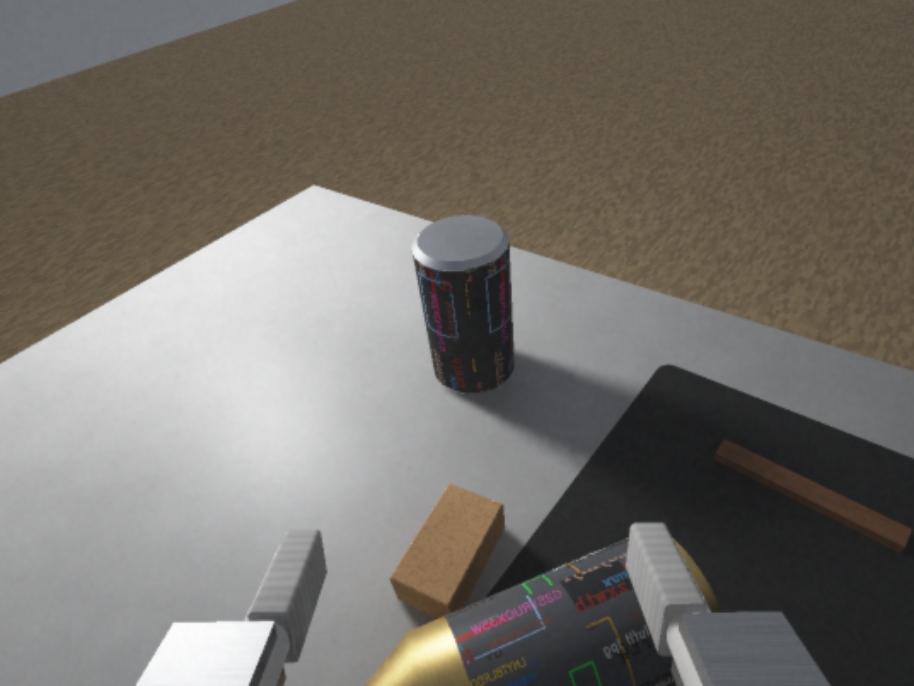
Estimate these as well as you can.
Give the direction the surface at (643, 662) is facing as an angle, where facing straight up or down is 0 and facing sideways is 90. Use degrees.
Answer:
49 deg
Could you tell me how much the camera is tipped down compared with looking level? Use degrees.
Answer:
41 deg
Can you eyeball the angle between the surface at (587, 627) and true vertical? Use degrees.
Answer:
79 deg
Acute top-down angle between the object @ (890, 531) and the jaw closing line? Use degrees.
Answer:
42 deg
